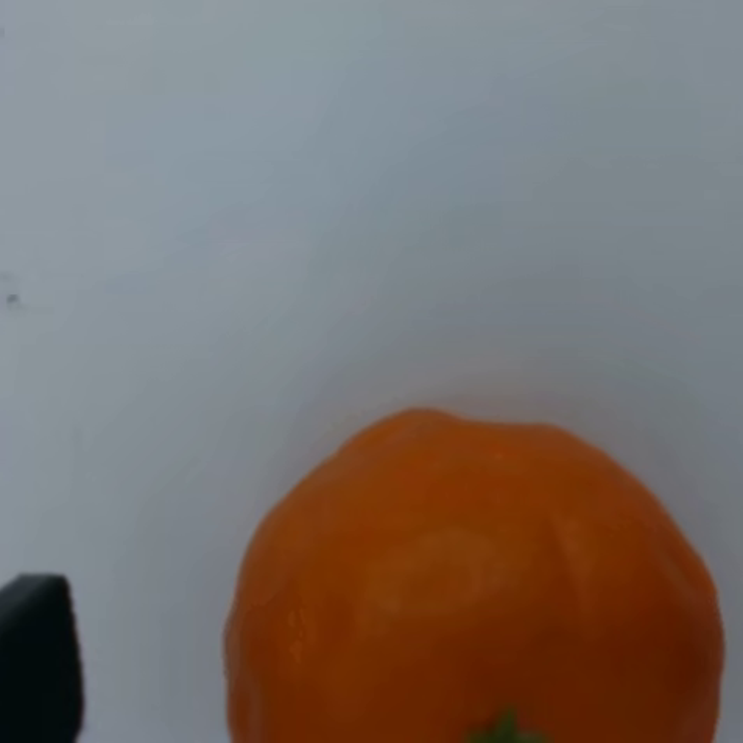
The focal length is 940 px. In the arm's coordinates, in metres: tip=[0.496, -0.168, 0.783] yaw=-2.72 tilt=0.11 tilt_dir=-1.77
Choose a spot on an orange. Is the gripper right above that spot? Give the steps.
Orange: at (478, 580)
Spot straight below the gripper: (441, 615)
Error right in the image ≈ 0.005 m
Error up in the image ≈ 0.003 m
Image right, in the arm's axes = (cos(yaw), sin(yaw)) = (cos(-2.72), sin(-2.72)) = (-0.912, -0.409)
Image up, in the arm's axes = (-sin(yaw), cos(yaw)) = (0.409, -0.912)
Move = error right · image right + error up · image up = 0.005 · (-0.912, -0.409) + 0.003 · (0.409, -0.912) = (-0.003, -0.005) m
Target = tip + move = (0.496, -0.168) + (-0.003, -0.005) = (0.493, -0.173) m
Length of the move = √((-0.003)² + (-0.005)²) = 0.006 m
Lined up (within 0.02 m)? 0.006 < 0.02, so yes
